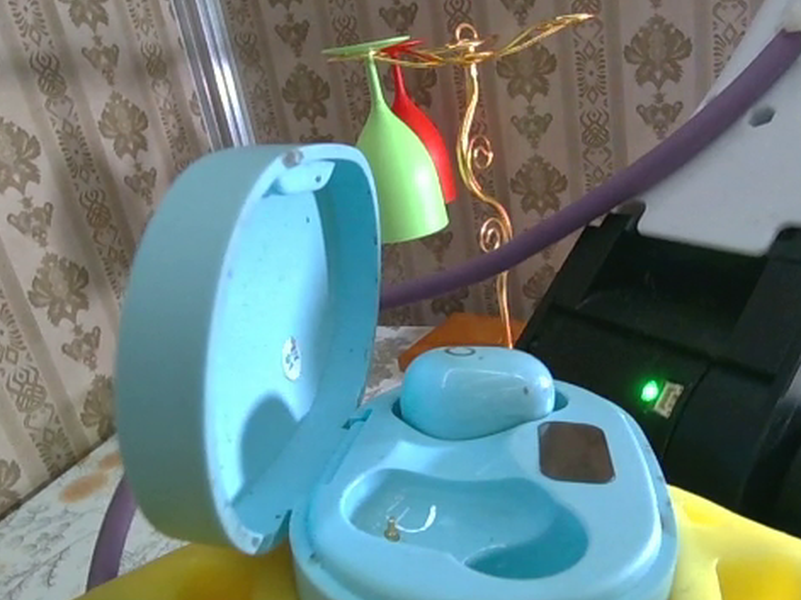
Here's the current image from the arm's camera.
**Question:** Give me a length estimate for the earbud. (Unit: centimetres) Round it. Spell it out.
**Answer:** two centimetres

**Question:** How far apart, point to point, are the charging case @ (500, 561) and the earbud @ (463, 395) in centimetres? Round it. Spell it out.
**Answer:** two centimetres

